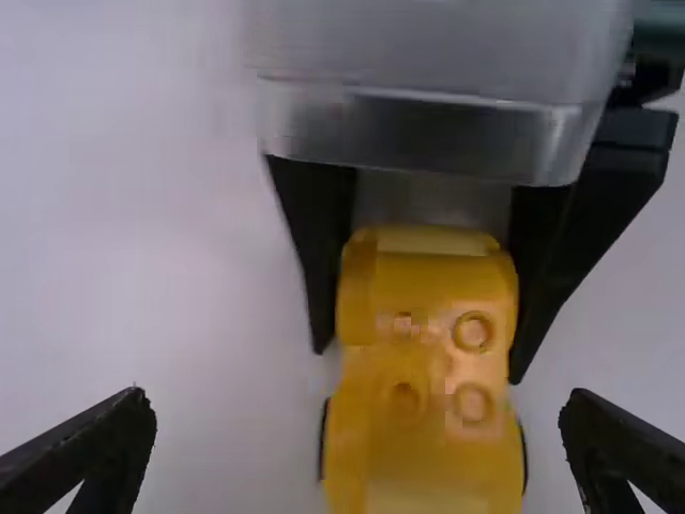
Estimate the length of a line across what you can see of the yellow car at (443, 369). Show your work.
Actual size ≈ 5.0 cm
Edge pixels: (340, 369), (507, 369)
Size in the image = 507 - 340 = 167 px
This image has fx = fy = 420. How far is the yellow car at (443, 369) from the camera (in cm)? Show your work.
Distance = focal length × actual size / size in the image = 420 × 5.0 / 167 = 12.6 cm
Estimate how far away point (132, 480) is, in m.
0.09
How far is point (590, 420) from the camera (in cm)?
8.4
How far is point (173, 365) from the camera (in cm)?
16.4
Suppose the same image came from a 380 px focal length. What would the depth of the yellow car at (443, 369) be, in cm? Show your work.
Distance = focal length × actual size / size in the image = 380 × 5.0 / 167 = 11.4 cm
